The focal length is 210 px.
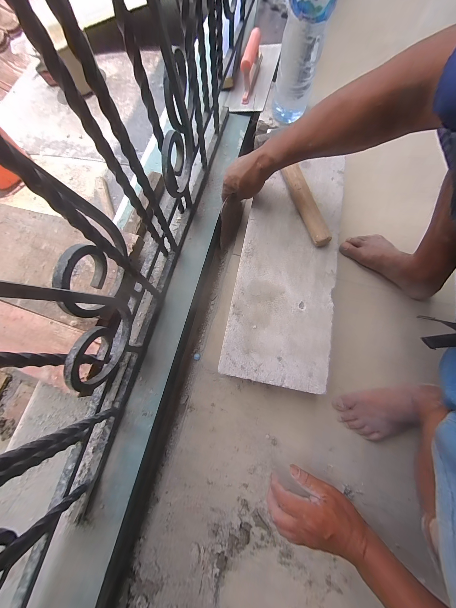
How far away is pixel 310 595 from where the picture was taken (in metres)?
0.365

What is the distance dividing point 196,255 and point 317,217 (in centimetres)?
25.9

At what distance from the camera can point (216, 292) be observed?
0.525 m

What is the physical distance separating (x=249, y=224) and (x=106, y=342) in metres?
0.352

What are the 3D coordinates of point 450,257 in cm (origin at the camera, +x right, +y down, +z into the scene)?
(40.8, -8.5, 37.9)

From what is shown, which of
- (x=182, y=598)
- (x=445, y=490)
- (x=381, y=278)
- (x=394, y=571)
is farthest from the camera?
(x=381, y=278)

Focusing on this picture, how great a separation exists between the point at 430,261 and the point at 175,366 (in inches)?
22.23

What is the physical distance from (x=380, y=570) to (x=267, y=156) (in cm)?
61.0

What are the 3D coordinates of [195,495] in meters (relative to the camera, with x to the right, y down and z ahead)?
(-0.062, 0.373, 0.403)

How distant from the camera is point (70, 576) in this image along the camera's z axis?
0.307 meters

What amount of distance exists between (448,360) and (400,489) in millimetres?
303

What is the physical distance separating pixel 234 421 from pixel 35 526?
1.019ft

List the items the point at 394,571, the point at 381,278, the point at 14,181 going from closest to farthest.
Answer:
the point at 394,571 < the point at 381,278 < the point at 14,181

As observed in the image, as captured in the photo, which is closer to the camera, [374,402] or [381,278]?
[374,402]

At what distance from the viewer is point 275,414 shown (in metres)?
0.446

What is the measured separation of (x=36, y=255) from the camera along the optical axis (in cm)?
40.8

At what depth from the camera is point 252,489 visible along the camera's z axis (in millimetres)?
407

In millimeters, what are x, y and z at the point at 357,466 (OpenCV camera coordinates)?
(261, 327, 418)

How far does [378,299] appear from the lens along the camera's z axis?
503mm

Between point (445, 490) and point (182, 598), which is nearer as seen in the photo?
point (445, 490)

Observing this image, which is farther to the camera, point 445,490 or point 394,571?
point 394,571

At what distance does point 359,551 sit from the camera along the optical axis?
0.275 metres

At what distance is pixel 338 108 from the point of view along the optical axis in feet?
0.883
